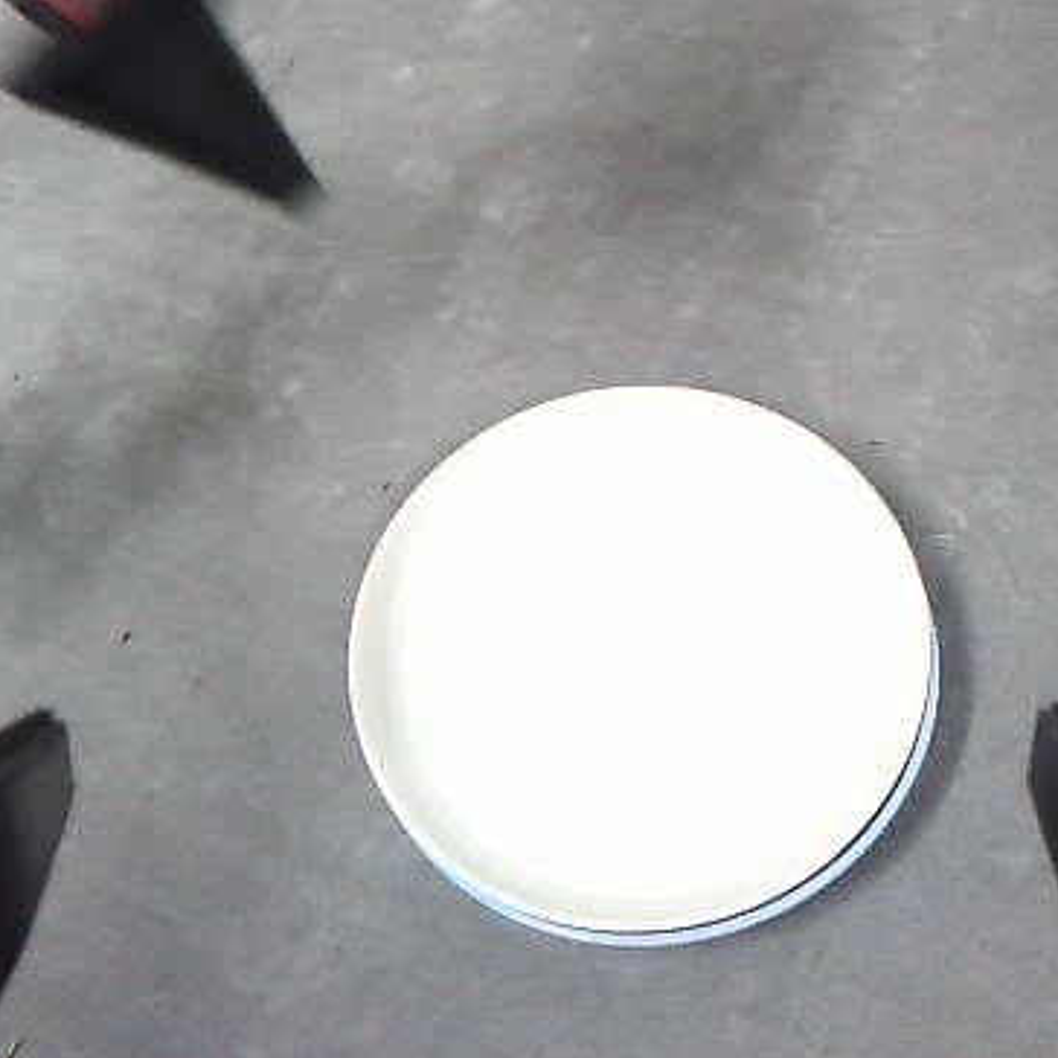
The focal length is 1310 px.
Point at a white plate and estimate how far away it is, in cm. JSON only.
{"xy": [646, 672], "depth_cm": 47.7}
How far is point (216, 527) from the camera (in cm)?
56.0
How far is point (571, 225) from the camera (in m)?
0.631
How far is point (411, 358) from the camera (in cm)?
59.9
